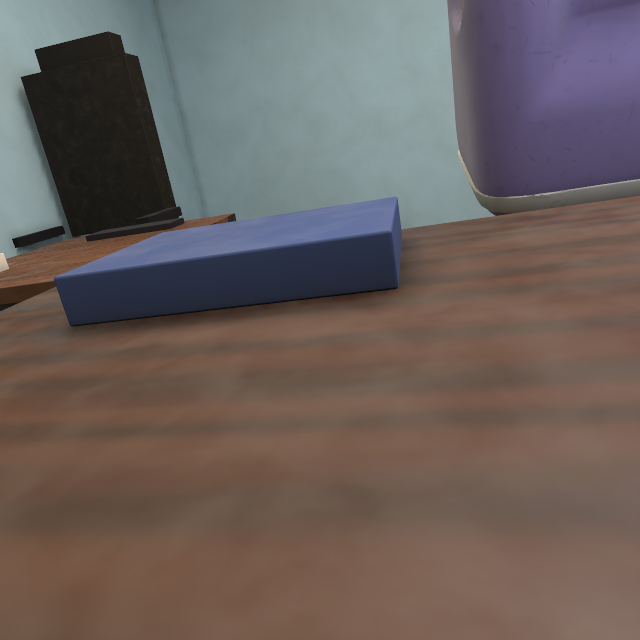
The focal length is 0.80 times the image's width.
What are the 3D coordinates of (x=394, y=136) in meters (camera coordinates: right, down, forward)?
(0.530, -1.306, 3.660)

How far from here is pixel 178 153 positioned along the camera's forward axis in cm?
375.2

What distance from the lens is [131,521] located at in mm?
138

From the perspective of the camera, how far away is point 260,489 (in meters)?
0.142

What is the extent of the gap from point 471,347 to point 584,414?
6.1cm

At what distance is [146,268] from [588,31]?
0.581 metres

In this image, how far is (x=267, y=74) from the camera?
365.4 centimetres

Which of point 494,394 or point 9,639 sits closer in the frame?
point 9,639

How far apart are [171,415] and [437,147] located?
3.773 metres

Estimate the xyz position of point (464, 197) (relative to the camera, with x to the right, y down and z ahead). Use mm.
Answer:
(1047, -887, 3725)

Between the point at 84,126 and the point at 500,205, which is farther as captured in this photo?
the point at 84,126

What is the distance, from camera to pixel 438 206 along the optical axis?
3.775 metres

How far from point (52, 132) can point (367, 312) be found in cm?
248.3

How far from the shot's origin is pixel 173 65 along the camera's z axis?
3.736 metres

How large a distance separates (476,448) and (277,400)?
0.251 feet

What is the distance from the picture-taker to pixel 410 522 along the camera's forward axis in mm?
120

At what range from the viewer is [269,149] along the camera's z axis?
3830 millimetres

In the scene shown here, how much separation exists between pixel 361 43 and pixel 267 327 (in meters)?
3.740

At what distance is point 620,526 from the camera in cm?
10.9

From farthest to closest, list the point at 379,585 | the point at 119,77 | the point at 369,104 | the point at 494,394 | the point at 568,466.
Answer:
the point at 369,104, the point at 119,77, the point at 494,394, the point at 568,466, the point at 379,585

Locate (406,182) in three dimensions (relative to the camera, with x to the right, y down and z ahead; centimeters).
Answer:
(63.1, -100.4, 375.4)

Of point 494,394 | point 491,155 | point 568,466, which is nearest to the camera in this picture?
point 568,466

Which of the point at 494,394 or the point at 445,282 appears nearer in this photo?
the point at 494,394
